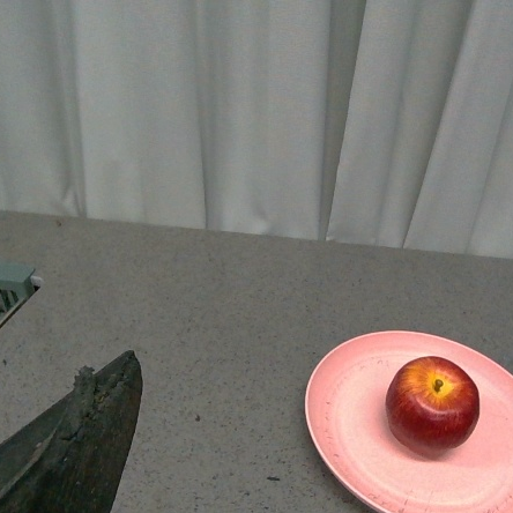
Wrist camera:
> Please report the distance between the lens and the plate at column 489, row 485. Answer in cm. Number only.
39
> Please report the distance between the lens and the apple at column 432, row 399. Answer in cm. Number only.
38
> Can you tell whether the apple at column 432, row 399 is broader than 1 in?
yes
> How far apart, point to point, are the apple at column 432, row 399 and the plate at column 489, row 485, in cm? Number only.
9
